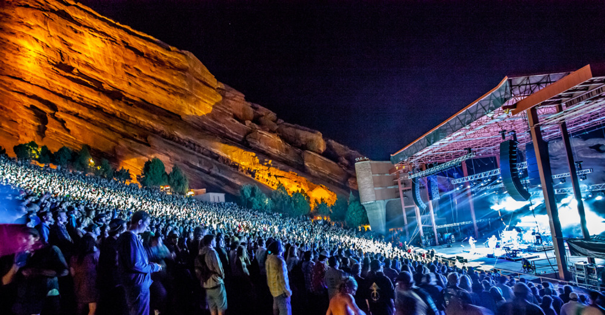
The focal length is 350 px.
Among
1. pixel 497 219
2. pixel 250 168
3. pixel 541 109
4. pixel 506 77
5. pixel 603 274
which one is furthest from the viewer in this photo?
pixel 250 168

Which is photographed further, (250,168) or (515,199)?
(250,168)

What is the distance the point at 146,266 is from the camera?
354 centimetres

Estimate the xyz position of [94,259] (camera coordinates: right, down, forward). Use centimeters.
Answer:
(-234, 115, 399)

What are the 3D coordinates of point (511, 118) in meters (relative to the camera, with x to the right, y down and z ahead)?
(9.40, -1.77, 15.94)

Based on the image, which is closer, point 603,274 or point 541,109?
point 603,274

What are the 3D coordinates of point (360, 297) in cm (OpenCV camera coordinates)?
(77, 187, 474)

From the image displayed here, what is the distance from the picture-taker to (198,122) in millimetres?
45000

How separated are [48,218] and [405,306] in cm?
510

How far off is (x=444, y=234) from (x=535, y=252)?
967 centimetres

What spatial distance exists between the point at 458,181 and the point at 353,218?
1571 cm

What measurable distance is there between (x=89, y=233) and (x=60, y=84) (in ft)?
162

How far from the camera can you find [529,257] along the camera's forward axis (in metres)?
15.6

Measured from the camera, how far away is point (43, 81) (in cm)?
4388

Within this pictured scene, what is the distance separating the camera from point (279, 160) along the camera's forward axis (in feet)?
154

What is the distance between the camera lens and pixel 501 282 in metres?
7.15

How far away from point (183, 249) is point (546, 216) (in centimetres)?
2362

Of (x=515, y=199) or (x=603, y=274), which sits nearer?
(x=603, y=274)

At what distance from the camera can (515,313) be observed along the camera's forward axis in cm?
334

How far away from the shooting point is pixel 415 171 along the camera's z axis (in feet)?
84.9

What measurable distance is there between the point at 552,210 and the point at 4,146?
2414 inches

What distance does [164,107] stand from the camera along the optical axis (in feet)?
145

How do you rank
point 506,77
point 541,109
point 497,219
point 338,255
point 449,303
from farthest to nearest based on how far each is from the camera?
point 497,219, point 541,109, point 506,77, point 338,255, point 449,303
